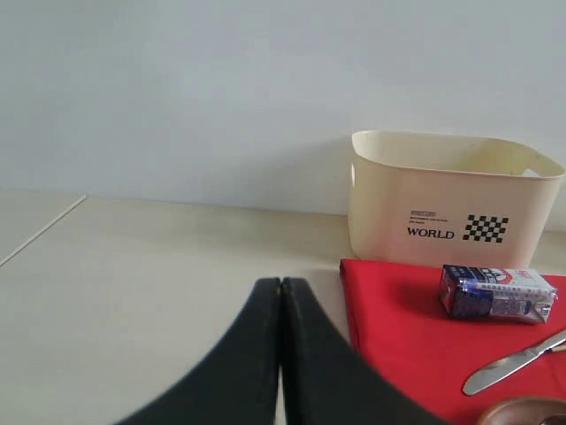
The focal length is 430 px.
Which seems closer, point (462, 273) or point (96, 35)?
point (462, 273)

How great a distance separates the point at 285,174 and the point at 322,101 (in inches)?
4.87

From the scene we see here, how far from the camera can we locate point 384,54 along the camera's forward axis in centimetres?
58.0

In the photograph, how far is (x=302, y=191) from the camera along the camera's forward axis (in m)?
0.669

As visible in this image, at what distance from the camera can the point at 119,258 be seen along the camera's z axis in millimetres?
533

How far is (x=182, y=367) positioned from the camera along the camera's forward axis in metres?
0.380

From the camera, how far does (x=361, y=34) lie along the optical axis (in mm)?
571

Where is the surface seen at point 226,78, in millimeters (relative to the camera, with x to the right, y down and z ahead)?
(-76, -159, 607)

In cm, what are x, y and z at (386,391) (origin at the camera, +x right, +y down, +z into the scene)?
(1.6, 3.1, 6.7)

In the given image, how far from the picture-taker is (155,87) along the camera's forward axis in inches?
24.38

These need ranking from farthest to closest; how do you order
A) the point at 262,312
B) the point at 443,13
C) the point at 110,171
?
1. the point at 110,171
2. the point at 443,13
3. the point at 262,312

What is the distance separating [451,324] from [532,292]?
0.078 meters

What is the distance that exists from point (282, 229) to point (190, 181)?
0.167 meters

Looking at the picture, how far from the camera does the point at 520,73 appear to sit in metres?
0.579

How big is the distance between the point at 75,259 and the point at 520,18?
623 millimetres

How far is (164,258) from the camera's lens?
537mm

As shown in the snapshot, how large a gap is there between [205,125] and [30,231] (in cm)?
27.3

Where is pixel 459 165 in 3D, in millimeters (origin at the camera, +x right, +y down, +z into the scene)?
(259, -40, 637)

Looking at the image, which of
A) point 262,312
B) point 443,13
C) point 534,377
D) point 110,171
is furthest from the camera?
point 110,171

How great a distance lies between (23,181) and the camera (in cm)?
69.7

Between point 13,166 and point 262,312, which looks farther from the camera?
point 13,166

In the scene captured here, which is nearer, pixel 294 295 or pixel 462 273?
pixel 294 295

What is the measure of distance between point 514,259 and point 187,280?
0.396 meters
